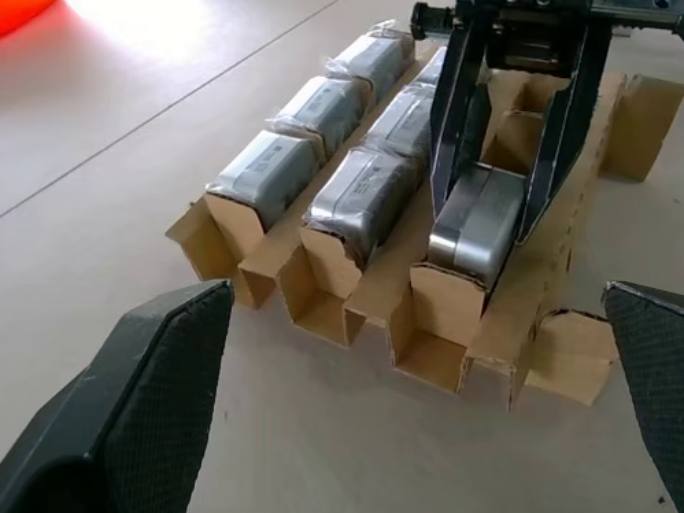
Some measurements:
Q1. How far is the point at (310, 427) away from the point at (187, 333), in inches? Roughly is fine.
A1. 5 inches

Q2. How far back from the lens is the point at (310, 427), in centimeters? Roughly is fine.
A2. 19 centimeters

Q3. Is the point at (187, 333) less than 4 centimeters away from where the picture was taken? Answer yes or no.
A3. no

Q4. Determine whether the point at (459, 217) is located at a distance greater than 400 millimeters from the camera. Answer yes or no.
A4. no

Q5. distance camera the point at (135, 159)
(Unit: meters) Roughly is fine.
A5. 0.29 meters

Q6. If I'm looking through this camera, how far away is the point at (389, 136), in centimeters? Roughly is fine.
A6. 22 centimeters

